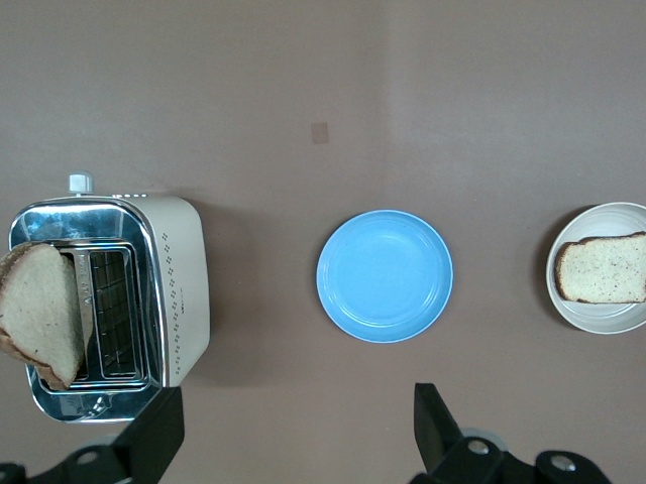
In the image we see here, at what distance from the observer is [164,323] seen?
419 mm

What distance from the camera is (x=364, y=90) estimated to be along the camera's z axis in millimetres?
552

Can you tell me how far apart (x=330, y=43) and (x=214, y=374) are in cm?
52.1

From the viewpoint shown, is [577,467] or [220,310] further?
[220,310]

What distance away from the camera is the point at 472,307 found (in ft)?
1.965

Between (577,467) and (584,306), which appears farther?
(584,306)

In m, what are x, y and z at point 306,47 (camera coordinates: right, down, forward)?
(-0.028, -0.277, 0.543)

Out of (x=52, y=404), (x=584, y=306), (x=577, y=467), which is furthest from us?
(x=584, y=306)

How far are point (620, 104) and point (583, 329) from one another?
33.1 cm

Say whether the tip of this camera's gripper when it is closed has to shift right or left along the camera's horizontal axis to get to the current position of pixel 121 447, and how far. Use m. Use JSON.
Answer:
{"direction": "left", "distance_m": 0.049}

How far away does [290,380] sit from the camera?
0.613 metres

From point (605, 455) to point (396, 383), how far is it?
1.208 feet

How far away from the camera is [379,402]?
620mm

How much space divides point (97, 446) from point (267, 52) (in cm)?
54.4

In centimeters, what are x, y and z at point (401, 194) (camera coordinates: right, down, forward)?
(11.0, -7.6, 57.3)

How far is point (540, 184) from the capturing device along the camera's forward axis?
572 millimetres

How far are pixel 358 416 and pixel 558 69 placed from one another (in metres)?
0.599

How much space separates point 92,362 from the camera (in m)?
0.420

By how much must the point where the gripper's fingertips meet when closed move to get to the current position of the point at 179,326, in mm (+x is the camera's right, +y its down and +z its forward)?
(-162, 31, 292)

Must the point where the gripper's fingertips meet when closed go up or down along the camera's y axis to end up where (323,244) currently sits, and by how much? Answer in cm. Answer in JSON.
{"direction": "up", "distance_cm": 6.5}

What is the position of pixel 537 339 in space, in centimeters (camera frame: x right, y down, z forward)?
(33.0, 14.6, 60.7)

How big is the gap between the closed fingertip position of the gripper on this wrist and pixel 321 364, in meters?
0.463

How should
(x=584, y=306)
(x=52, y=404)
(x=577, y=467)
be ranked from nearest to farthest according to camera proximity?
1. (x=577, y=467)
2. (x=52, y=404)
3. (x=584, y=306)

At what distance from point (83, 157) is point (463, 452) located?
0.628 meters

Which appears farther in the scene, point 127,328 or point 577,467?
point 127,328

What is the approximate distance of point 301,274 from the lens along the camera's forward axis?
590 millimetres

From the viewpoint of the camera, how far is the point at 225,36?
21.25 inches
